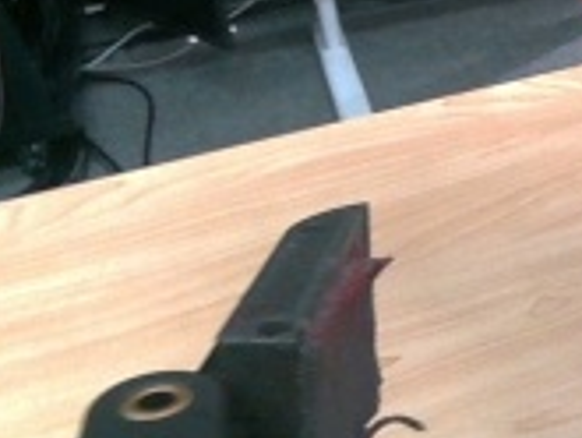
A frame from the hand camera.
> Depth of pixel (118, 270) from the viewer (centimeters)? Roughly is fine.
Close to 41 cm.
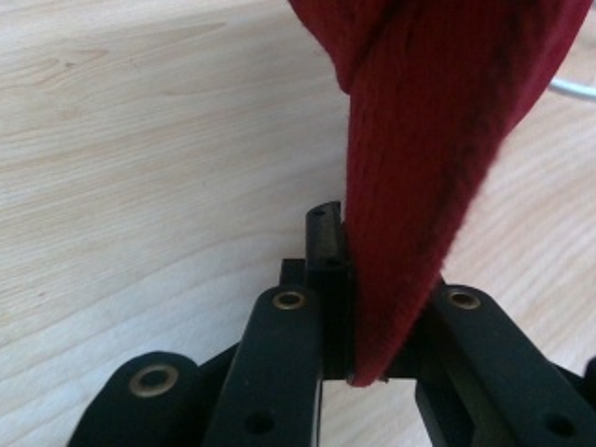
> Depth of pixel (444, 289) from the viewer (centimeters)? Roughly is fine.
Close to 8 cm.
